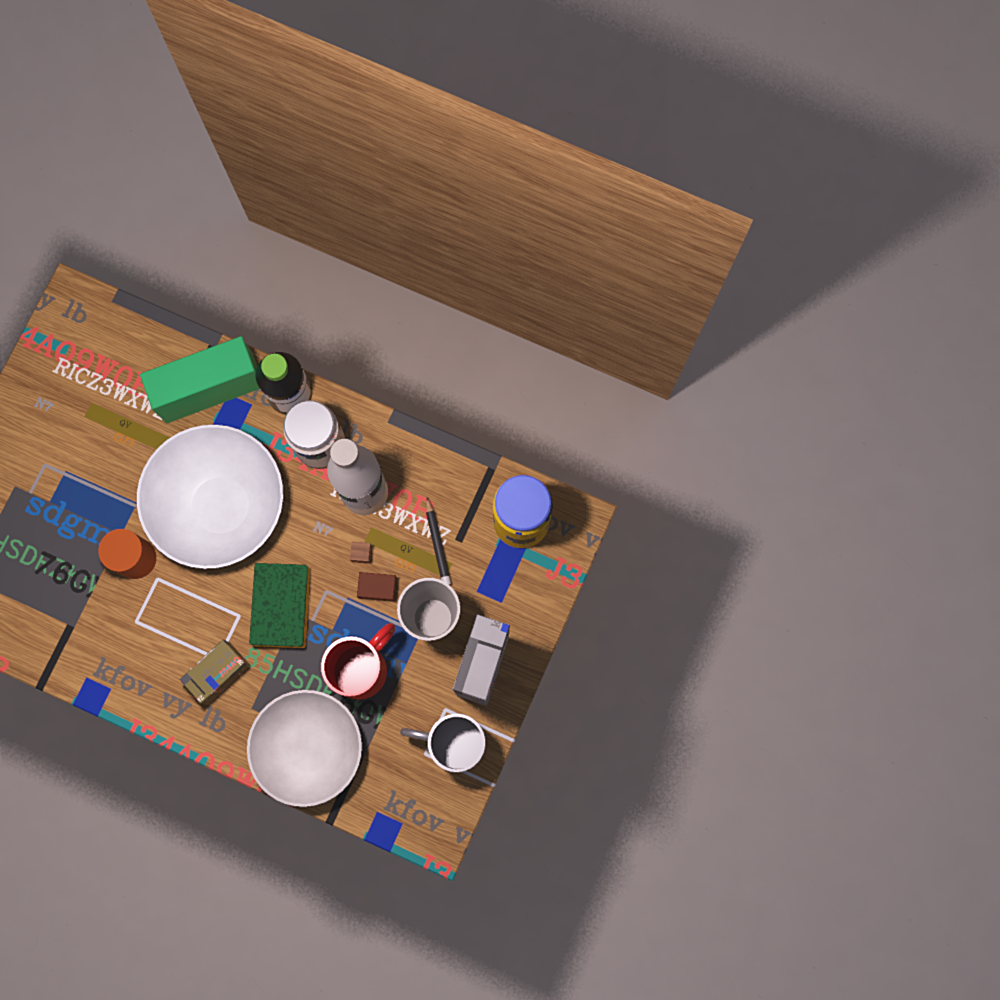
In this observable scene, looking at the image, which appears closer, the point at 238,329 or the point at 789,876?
the point at 789,876

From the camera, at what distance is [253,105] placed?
190.2 centimetres

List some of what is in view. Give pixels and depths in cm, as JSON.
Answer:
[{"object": "block", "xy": [376, 586], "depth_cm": 167.2}, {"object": "jar", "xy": [522, 511], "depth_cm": 157.9}]

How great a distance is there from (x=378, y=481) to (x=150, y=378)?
0.320m

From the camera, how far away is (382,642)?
1.652m

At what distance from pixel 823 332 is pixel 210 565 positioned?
1.254m

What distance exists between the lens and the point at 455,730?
165.8 centimetres

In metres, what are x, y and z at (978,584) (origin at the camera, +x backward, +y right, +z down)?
(-2.312, 0.818, 0.144)

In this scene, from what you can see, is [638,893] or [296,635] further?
[638,893]

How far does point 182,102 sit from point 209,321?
423mm

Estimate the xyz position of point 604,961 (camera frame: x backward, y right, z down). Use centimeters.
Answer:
(-219.8, 17.0, 75.0)

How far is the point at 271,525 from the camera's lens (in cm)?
166.1

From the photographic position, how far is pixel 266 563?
1671mm

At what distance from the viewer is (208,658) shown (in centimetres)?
163.5

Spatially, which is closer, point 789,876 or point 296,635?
point 296,635

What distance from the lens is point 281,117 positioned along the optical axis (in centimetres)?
190.0

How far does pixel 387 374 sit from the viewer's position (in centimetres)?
238.0

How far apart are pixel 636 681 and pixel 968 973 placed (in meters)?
0.708
